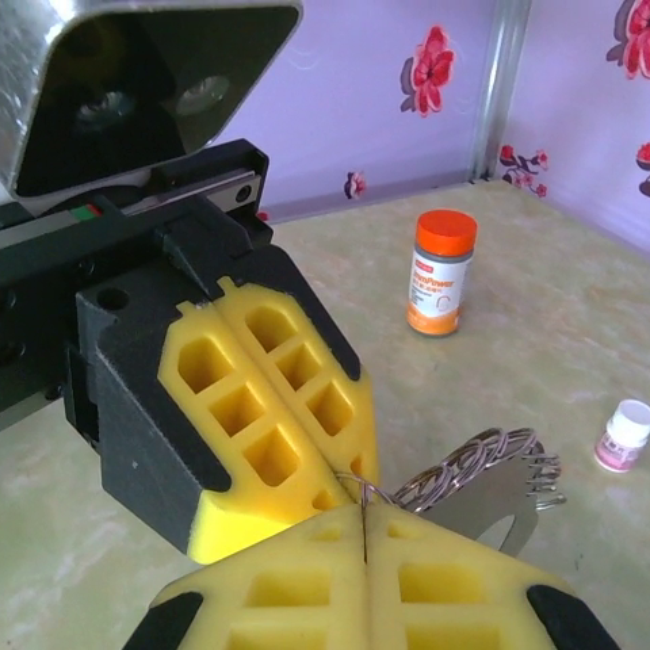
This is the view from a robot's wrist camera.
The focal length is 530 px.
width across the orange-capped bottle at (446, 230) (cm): 4.6
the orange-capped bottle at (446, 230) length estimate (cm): 11.5
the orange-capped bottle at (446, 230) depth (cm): 44.2
